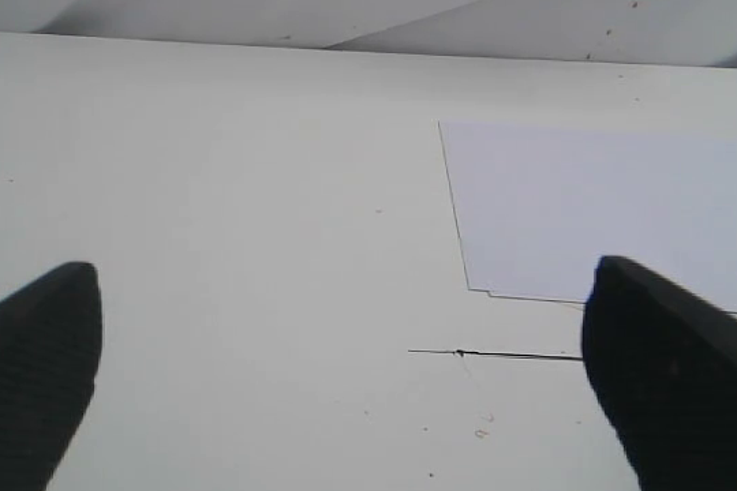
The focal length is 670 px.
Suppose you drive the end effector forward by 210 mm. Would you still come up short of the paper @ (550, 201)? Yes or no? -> yes
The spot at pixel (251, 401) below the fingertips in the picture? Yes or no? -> Yes.
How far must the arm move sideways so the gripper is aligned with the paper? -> For the paper: 151 mm to the right.
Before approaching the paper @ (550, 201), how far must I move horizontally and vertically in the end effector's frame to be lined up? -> Move 151 mm to the right and 132 mm down.
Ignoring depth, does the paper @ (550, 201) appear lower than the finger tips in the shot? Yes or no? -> No.
